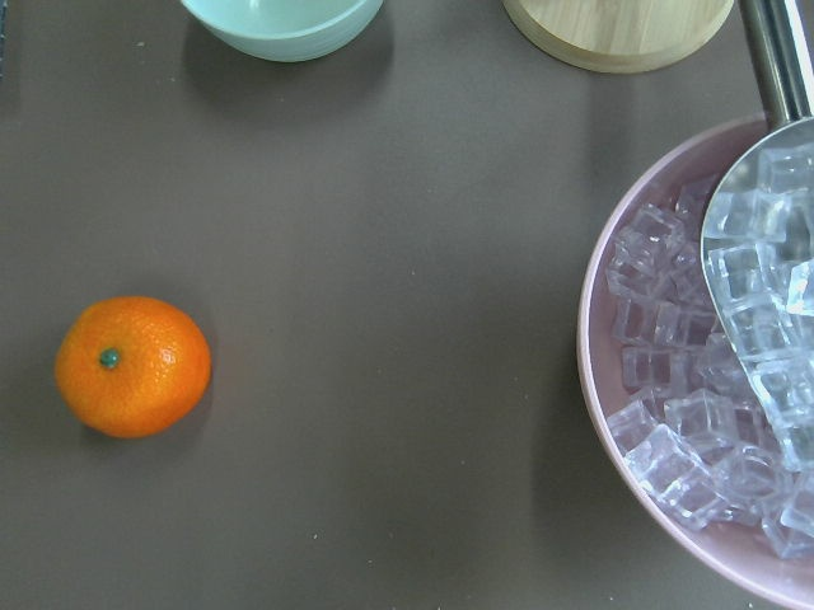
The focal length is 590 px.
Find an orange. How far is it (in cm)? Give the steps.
Position in the image: (134, 362)
Edge pixels: (65, 336), (201, 397)
Apparent size = sqrt((201 - 65)^2 + (397 - 336)^2) = 149 px
Real size ≈ 7.2 cm
Depth = focal length * real size / apparent size = 590 * 7.2 / 149 = 28.5 cm
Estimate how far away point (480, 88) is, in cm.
36.7
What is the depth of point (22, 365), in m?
0.346
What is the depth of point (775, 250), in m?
0.243
